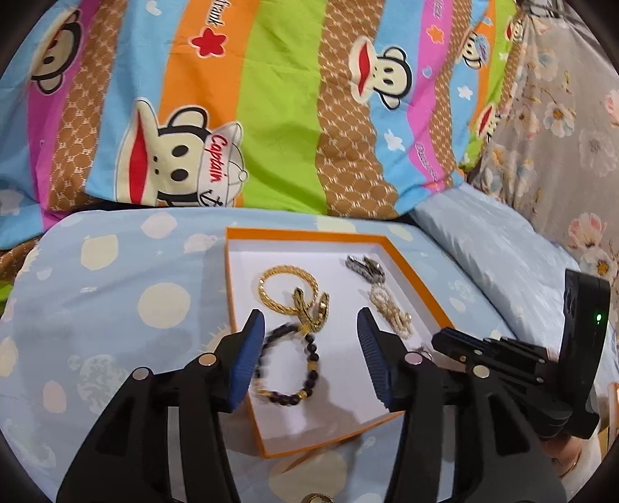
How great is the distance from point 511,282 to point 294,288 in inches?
15.76

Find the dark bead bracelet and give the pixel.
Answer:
(288, 367)

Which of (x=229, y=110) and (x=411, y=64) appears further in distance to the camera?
(x=411, y=64)

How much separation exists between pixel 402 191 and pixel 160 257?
1.373ft

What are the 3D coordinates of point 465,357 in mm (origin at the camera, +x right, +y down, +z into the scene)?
(126, 86, 148)

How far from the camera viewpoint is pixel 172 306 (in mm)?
174

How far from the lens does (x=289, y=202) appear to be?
388 millimetres

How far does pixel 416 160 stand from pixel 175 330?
602 mm

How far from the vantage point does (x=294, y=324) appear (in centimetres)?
19.8

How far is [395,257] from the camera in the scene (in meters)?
0.292

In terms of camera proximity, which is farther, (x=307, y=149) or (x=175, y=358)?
(x=307, y=149)

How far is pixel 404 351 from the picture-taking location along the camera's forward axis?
3.19 inches

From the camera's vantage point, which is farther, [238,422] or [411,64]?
[411,64]

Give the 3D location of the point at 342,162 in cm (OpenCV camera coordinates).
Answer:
(6.3, -16.9, 42.9)

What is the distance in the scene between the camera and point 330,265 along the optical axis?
275 mm

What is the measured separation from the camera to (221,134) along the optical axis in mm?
322

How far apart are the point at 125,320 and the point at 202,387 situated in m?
0.145

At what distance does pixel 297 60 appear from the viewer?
1.122ft
